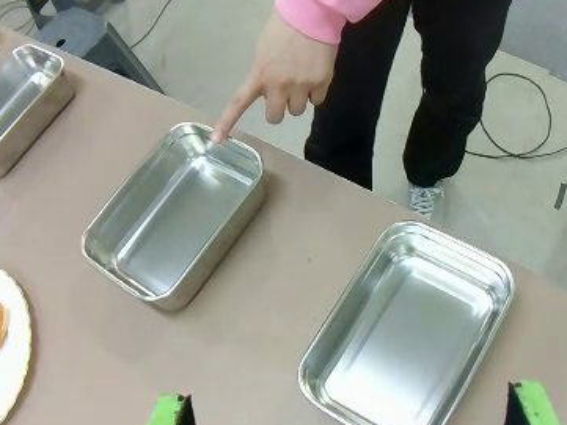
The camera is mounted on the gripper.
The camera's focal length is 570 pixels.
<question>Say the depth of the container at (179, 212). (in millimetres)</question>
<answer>599 mm</answer>
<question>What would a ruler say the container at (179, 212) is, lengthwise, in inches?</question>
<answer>7.5 in</answer>
